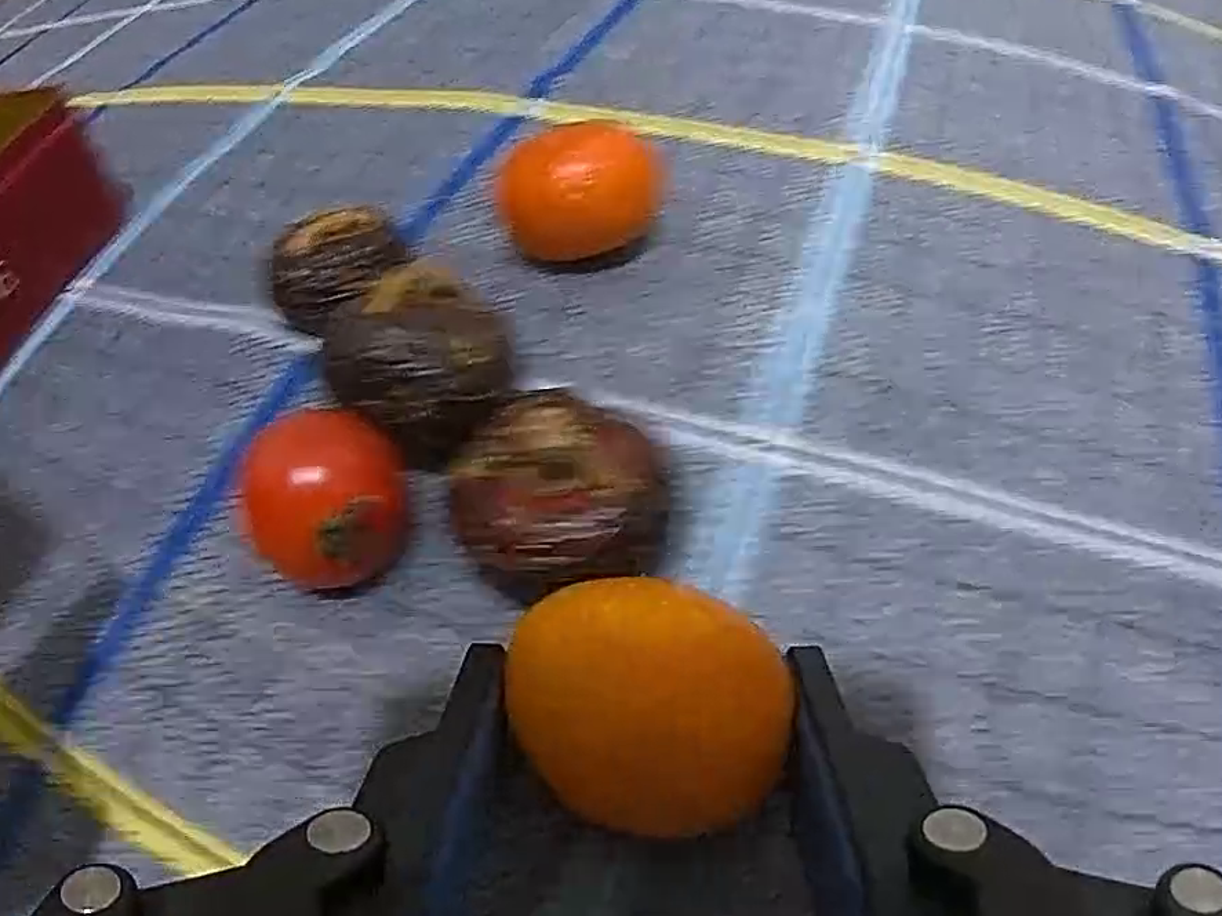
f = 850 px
**With left and right reversed by mistake, which of the tomato located at <320, 494> or the orange fruit located at <648, 705> would be picked as 'the one on the left'?
A: the tomato
B: the orange fruit**
B

**Turn the image a quarter turn anticlockwise: which of the orange fruit located at <648, 705> or the tomato located at <320, 494> is then nearer the left-hand edge?
A: the tomato
B: the orange fruit**
A

**If you numbered the tomato located at <320, 494> and the orange fruit located at <648, 705> from right to left, which would get number 1: the tomato located at <320, 494> or the orange fruit located at <648, 705>?
A: the tomato
B: the orange fruit**
B

